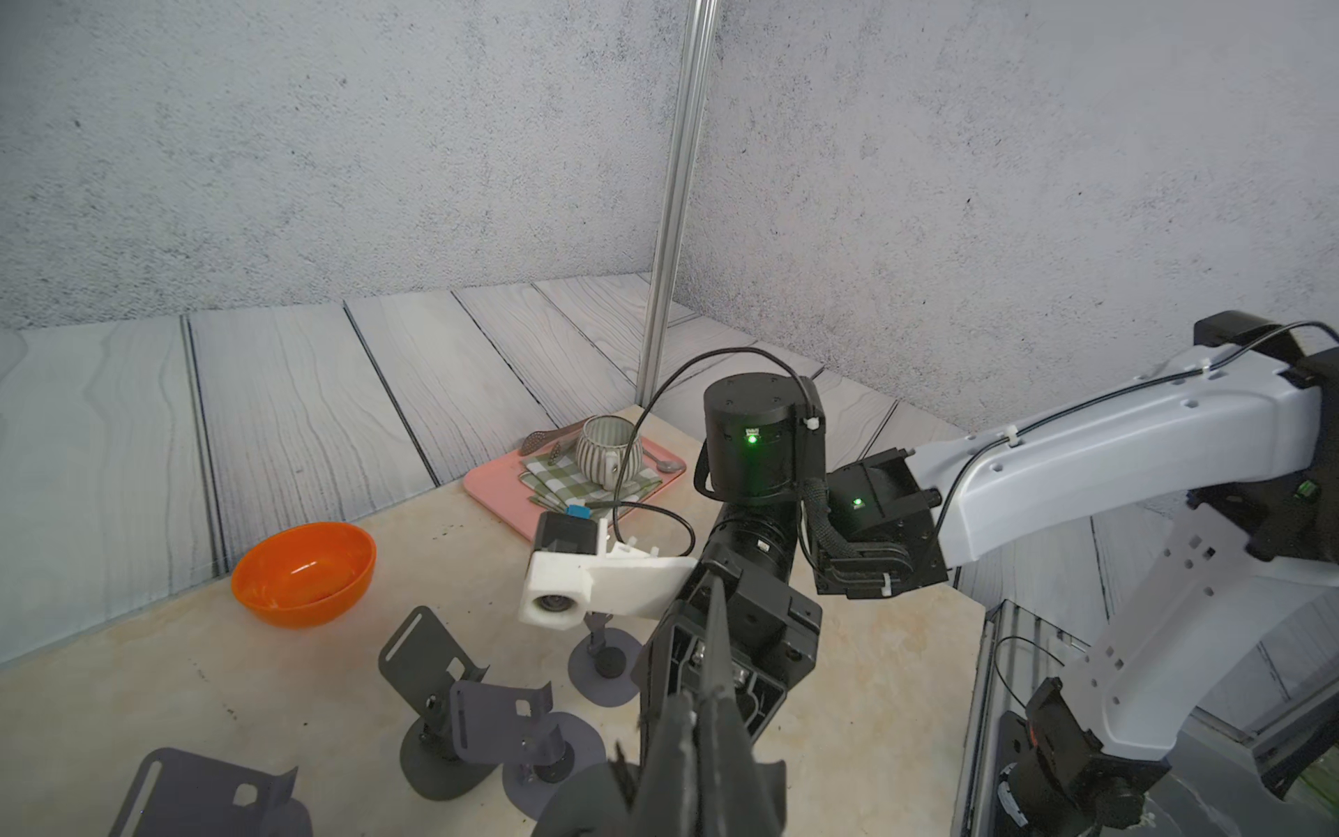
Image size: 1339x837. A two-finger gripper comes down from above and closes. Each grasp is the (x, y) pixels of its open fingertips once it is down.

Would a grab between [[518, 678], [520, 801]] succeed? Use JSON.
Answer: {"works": true}

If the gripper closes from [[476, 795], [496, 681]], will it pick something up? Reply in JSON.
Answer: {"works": true}

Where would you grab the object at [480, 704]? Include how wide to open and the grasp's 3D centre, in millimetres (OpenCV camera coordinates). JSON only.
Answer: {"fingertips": [[508, 679], [524, 797]], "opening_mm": 87, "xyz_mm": [-132, 208, 361]}

